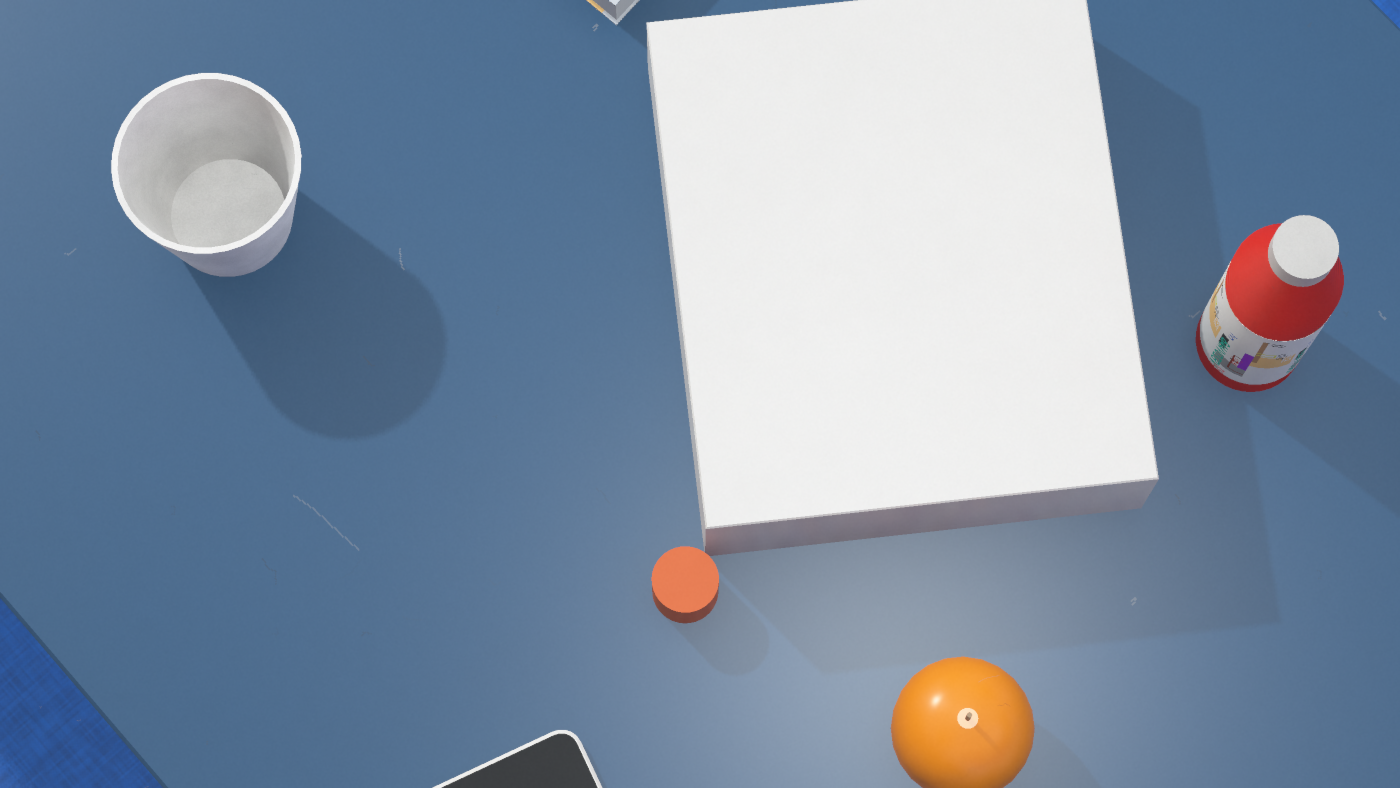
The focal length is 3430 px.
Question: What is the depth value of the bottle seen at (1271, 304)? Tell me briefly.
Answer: That's 1.58 m.

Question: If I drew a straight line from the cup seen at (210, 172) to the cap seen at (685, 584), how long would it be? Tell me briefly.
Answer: Roughly 0.32 m.

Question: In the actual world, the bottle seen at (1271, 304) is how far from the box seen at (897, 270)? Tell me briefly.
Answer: Approximately 0.18 m.

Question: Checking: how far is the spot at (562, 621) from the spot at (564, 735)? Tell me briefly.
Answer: Best guess: 0.06 m.

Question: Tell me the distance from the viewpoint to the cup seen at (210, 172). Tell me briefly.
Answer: The camera is 1.72 m from the cup seen at (210, 172).

